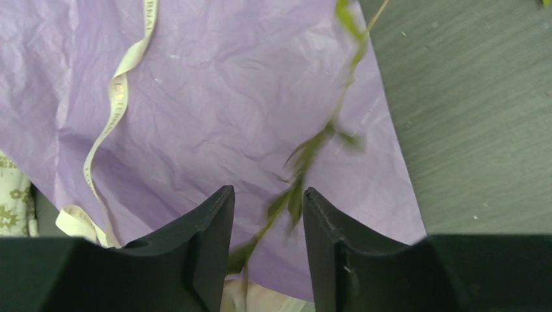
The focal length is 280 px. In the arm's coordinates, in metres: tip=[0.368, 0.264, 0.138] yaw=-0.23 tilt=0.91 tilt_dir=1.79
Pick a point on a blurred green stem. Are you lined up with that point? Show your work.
Blurred green stem: at (306, 153)
Spot straight below the gripper: (333, 170)
Error right in the picture ≈ -0.026 m
Error up in the picture ≈ 0.014 m
Picture right, in the arm's axes = (cos(yaw), sin(yaw)) = (cos(-0.23), sin(-0.23)) = (0.974, -0.228)
Picture up, in the arm's axes = (-sin(yaw), cos(yaw)) = (0.228, 0.974)
Move = error right × picture right + error up × picture up = -0.026 × (0.974, -0.228) + 0.014 × (0.228, 0.974) = (-0.022, 0.020) m
Goal = tip + move = (0.368, 0.264) + (-0.022, 0.020) = (0.346, 0.284) m
Length of the move = √((-0.022)² + 0.020²) = 0.030 m
Lined up (within 0.02 m)? 0.030 ≥ 0.02, so no
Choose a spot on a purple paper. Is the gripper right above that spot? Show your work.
Purple paper: at (215, 97)
Spot straight below the gripper: (333, 170)
Error right in the picture ≈ -0.131 m
Error up in the picture ≈ 0.072 m
Picture right, in the arm's axes = (cos(yaw), sin(yaw)) = (cos(-0.23), sin(-0.23)) = (0.974, -0.228)
Picture up, in the arm's axes = (-sin(yaw), cos(yaw)) = (0.228, 0.974)
Move = error right × picture right + error up × picture up = -0.131 × (0.974, -0.228) + 0.072 × (0.228, 0.974) = (-0.111, 0.100) m
Goal = tip + move = (0.368, 0.264) + (-0.111, 0.100) = (0.257, 0.364) m
Length of the move = √((-0.111)² + 0.100²) = 0.149 m
Lined up (within 0.02 m)? 0.149 ≥ 0.02, so no
